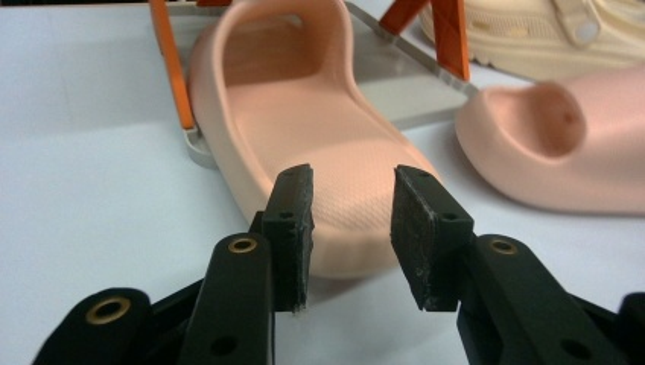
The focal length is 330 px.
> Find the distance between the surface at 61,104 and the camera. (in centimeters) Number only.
23
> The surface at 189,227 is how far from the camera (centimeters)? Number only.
17
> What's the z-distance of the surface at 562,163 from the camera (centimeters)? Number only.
18
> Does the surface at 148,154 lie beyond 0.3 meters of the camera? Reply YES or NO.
NO
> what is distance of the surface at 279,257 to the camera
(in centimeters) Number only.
8
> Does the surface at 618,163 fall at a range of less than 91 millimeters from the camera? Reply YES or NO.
NO
